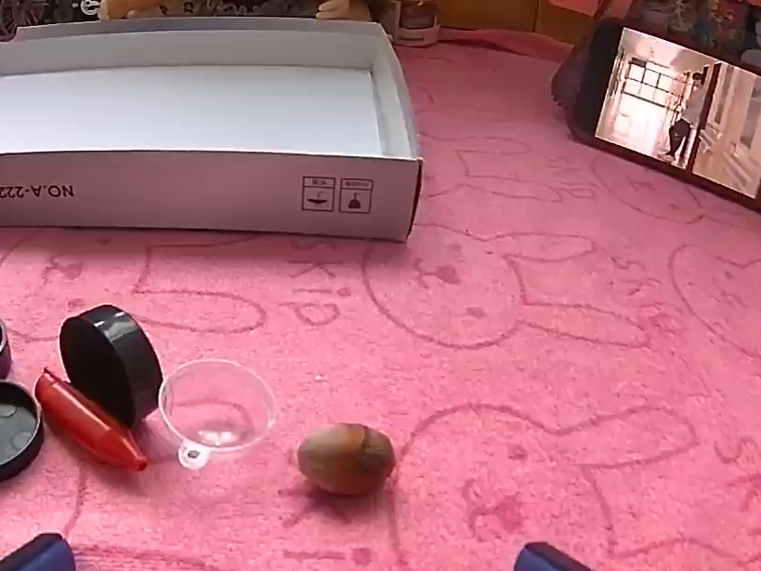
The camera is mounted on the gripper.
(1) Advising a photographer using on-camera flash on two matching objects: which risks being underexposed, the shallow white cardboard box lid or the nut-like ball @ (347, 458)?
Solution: the shallow white cardboard box lid
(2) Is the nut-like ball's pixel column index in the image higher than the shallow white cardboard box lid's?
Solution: yes
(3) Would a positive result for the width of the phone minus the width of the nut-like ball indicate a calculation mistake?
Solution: no
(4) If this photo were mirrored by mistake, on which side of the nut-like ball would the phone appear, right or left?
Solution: left
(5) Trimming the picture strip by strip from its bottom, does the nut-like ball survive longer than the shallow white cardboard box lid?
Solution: no
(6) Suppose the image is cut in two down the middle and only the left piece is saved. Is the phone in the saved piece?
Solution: no
